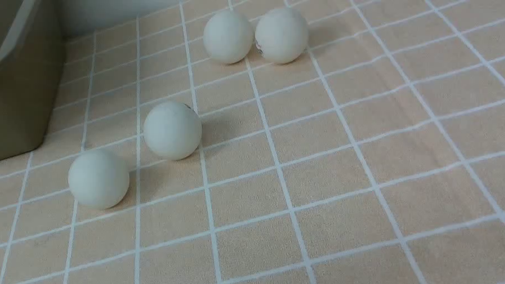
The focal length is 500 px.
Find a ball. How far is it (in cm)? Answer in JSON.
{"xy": [172, 123], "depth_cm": 32.7}
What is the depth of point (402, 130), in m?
0.305
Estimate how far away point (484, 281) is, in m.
0.227
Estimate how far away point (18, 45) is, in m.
0.354
